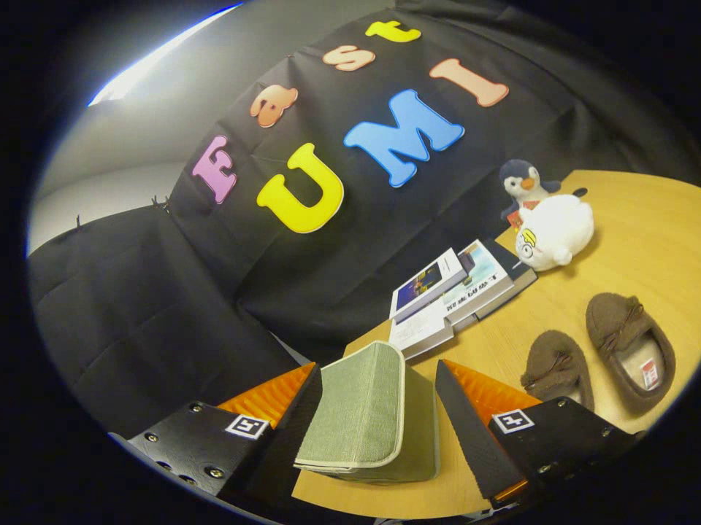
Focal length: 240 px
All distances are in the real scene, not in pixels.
The straight-line distance between pixel (292, 162) and pixel (334, 278) is 54.9 cm.
In camera coordinates, pixel (220, 380) has a depth of 74.5 cm.
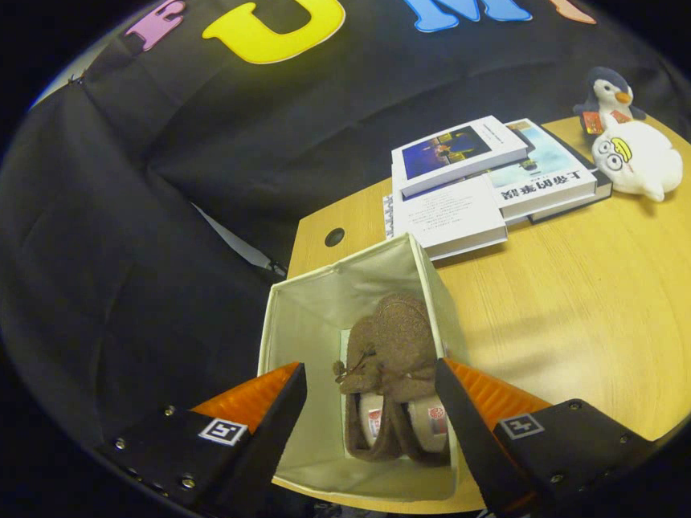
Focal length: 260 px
The straight-line distance between the open box at (300, 317) and pixel (240, 326) is 62.4 cm.
In camera coordinates, the open box at (300, 317) has a depth of 33.9 cm.
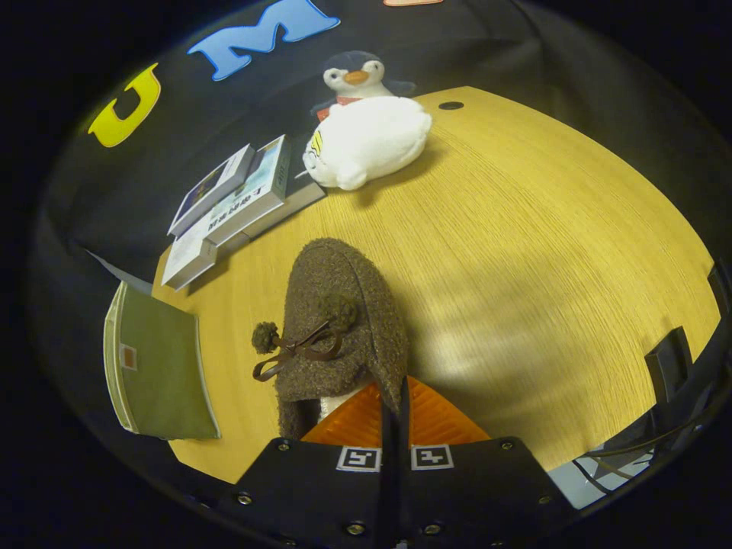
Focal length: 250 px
The straight-line distance between the wooden table at (550, 266) and the white plush toy at (367, 141) is 25.8 cm.
In camera coordinates, pixel (505, 332) has a depth of 18.4 cm.
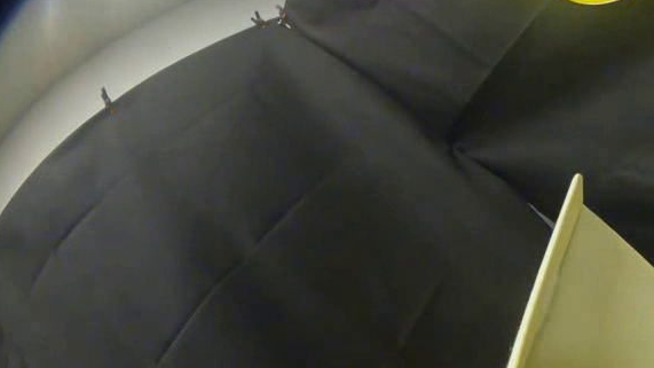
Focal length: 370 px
The straight-line distance between the black cloth wall at (236, 268) and pixel (243, 290) is 5.0 cm.
In camera coordinates, pixel (243, 290) has a depth of 69.0 cm.
